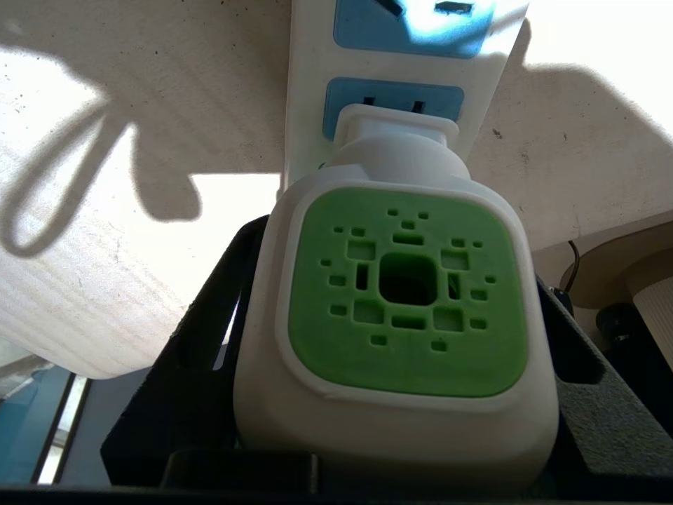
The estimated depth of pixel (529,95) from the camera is 16.9 centimeters.
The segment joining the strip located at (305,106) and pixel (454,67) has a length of 4.6 centimeters.
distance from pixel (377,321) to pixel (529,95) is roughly 13.3 centimeters
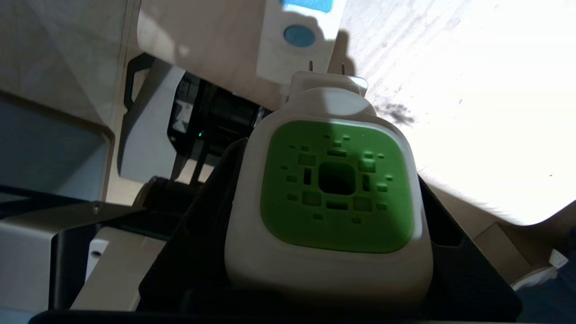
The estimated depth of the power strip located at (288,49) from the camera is 22.2 centimeters.
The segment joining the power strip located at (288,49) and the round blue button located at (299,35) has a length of 1.3 centimeters.
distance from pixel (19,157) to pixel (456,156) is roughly 125.7 centimeters
